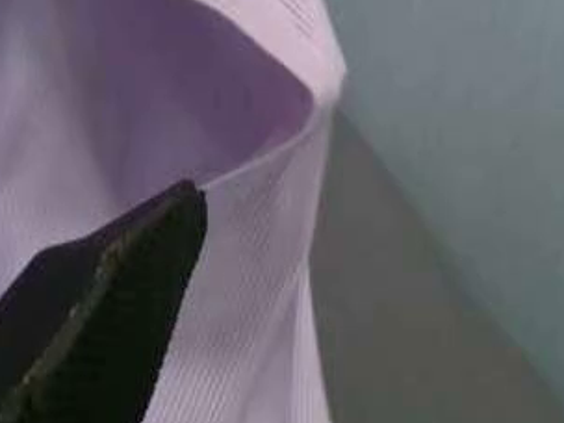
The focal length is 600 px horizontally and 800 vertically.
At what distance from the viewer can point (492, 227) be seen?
445 mm

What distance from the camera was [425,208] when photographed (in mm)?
478

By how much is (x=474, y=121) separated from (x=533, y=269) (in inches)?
3.80

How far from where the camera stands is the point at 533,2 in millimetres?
404

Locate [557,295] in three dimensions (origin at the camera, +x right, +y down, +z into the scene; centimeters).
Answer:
(20.5, 4.8, 42.0)

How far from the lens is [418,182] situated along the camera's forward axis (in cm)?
47.9

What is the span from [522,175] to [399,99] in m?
0.111

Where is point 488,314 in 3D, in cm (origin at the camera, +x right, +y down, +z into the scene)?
(16.5, 6.2, 45.8)

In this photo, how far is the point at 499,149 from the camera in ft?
1.423

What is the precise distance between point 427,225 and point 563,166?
0.382ft

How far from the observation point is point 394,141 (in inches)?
19.26

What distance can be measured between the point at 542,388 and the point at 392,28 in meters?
0.244

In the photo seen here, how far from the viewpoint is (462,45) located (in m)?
0.442

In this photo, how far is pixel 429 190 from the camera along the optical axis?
47.4cm

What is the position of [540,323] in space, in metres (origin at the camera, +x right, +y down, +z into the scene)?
(0.196, 0.064, 0.430)

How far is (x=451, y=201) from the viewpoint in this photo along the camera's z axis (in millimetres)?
464
